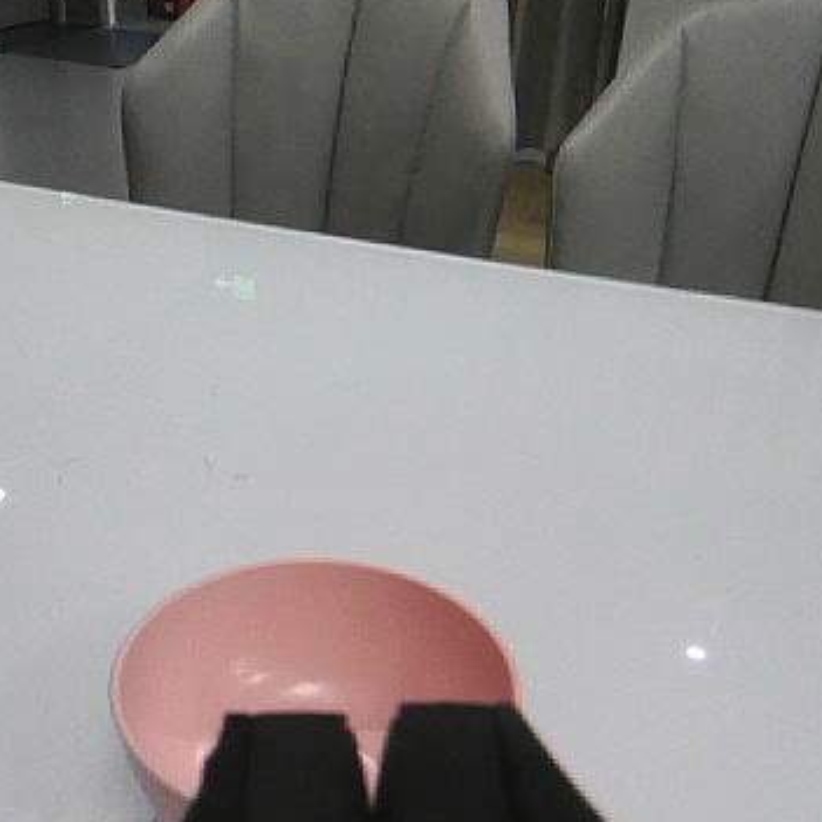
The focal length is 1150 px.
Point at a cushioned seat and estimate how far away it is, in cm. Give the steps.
Pixel: (329, 92)
Edges: (148, 56), (511, 114)
Size in pixels = √((511 − 148)² + (114 − 56)²) = 368 px
Physical size ≈ 43.3 cm
Depth = focal length × physical size / size in pixels = 1150 × 43.3 / 368 = 135.3 cm
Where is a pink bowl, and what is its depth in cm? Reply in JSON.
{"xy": [296, 635], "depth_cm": 43.7}
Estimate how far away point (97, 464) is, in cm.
61.0
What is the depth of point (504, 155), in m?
1.247
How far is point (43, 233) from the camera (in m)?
0.922
